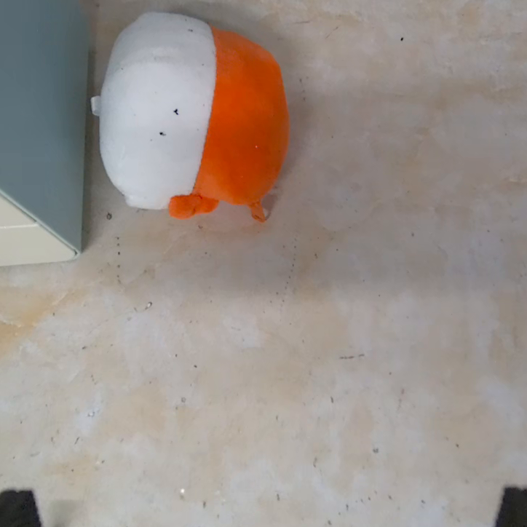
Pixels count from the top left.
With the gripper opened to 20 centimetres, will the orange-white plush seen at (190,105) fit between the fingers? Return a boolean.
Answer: true
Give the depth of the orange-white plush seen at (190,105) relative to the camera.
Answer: 21.2 centimetres
